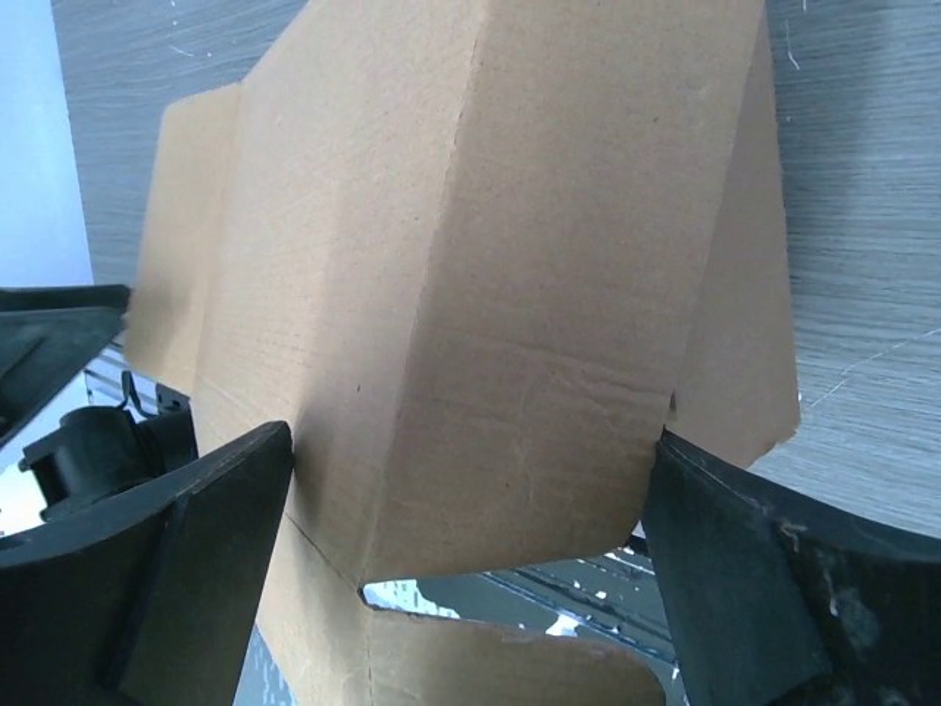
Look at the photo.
(1) Determine the left-right offset of the box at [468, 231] from the fingertips. Use millimetres.
Solution: Right by 3 millimetres.
(2) What's the approach distance from the fingertips to the box? Use millimetres.
Solution: 5 millimetres.
